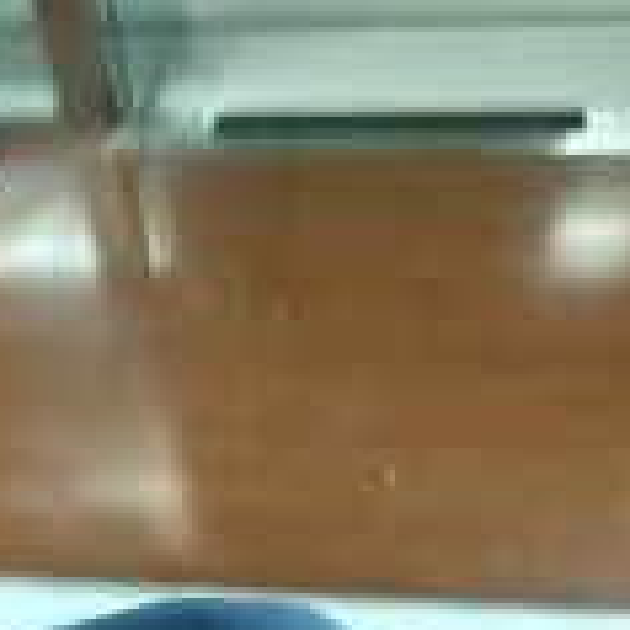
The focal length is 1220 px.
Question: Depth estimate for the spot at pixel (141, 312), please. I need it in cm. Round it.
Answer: 110

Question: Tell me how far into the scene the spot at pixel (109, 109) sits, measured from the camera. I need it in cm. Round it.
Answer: 140

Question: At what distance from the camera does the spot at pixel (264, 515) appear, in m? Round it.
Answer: 0.87

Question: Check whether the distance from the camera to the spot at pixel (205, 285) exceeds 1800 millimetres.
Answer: No.

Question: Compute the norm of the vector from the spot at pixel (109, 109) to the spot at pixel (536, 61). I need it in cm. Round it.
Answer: 47

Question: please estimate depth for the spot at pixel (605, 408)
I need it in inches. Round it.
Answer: 37

